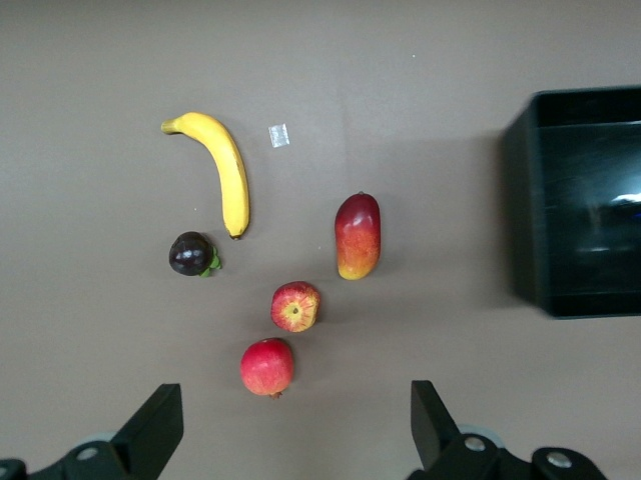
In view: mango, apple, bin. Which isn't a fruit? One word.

Bin

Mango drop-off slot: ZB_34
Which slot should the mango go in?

The mango should go in slot ZB_34.

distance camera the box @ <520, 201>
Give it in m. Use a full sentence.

The estimated depth of the box @ <520, 201> from the camera is 0.505m.

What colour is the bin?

Very dark, almost black

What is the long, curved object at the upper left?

It is a banana.

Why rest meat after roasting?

Resting lets the meat hold on to more of its juices when it is cut.

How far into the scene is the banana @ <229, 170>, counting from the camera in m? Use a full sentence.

The camera is separated from the banana @ <229, 170> by 0.524m.

